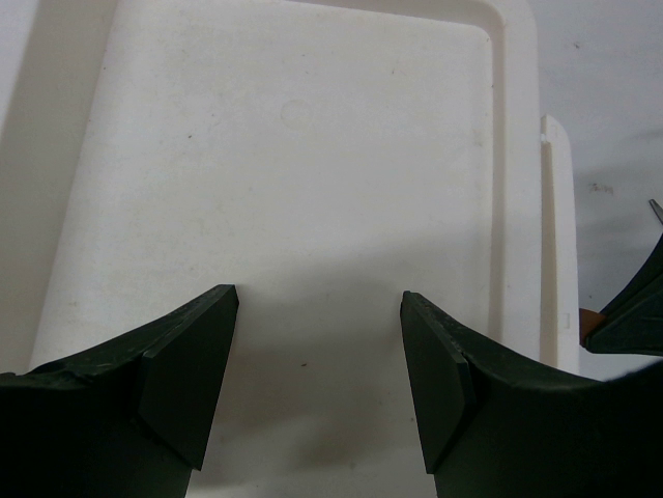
Operator: Estimate the distance from the camera to the spot at x=628, y=458. In centimetres, please. Number only.
Robot: 4.0
Operator: Estimate the distance from the camera to the spot at x=503, y=478. In centimetres, please. Number only.
Robot: 6.5
Operator: Estimate the distance from the camera to the spot at x=310, y=348. In centimetres, please. Number only.
Robot: 15.1
Operator: Estimate the distance from the camera to the spot at x=280, y=426. In centimetres, please. Number only.
Robot: 14.5
Operator: Estimate the distance from the camera to the spot at x=488, y=186. In centimetres, please. Number only.
Robot: 16.4
Operator: Estimate the distance from the camera to the spot at x=87, y=237. In centimetres, please. Number only.
Robot: 15.4
